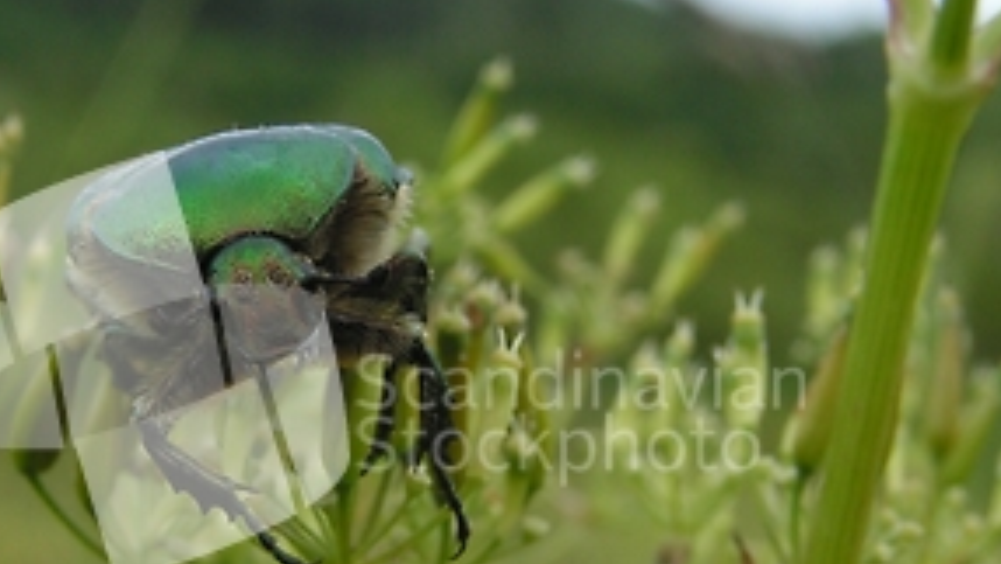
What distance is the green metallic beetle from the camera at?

Approximately 0.091 metres.

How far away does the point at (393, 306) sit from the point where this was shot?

Approximately 0.094 metres.

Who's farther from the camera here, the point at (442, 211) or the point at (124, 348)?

The point at (442, 211).

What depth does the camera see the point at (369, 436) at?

Approximately 0.091 metres.

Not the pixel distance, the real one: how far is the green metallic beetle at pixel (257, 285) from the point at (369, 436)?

Approximately 0.007 metres.

